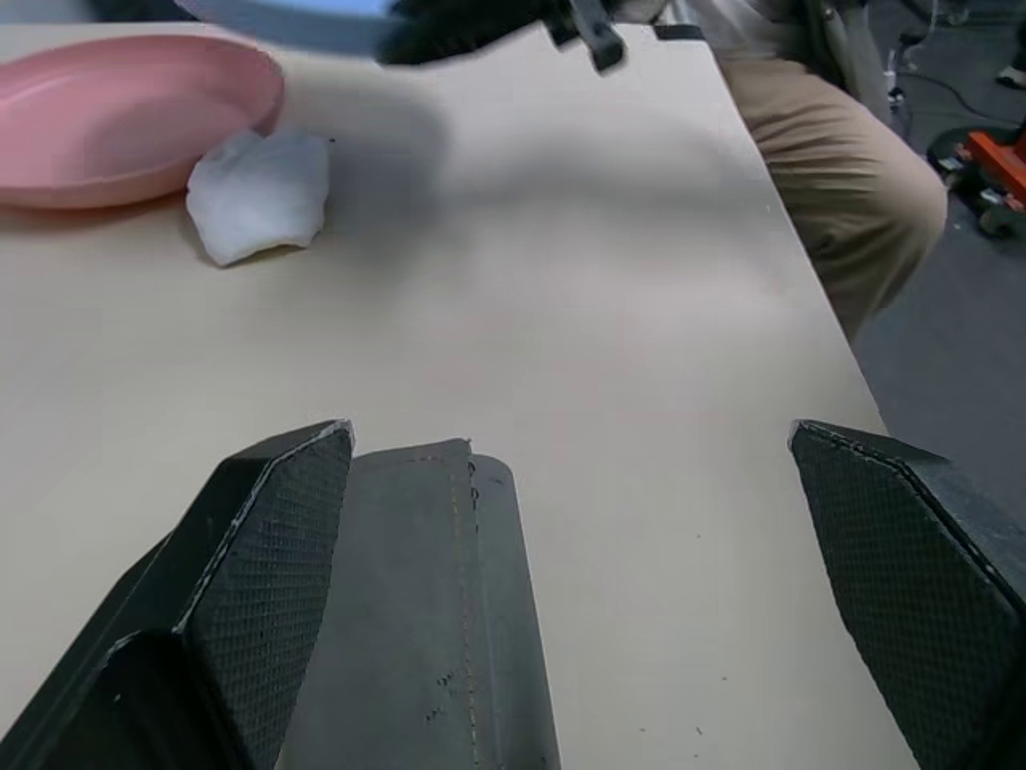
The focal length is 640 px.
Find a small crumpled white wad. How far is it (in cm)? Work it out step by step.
Pixel: (260, 193)
Endpoints: (186, 198), (326, 198)
Apparent span = 326 − 186 = 140 px
Real span ≈ 6.8 cm
Depth = focal length × real span / apparent span = 640 × 6.8 / 140 = 31.1 cm
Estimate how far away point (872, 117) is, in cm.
80.6
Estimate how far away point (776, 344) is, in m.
0.268
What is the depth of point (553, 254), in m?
0.308
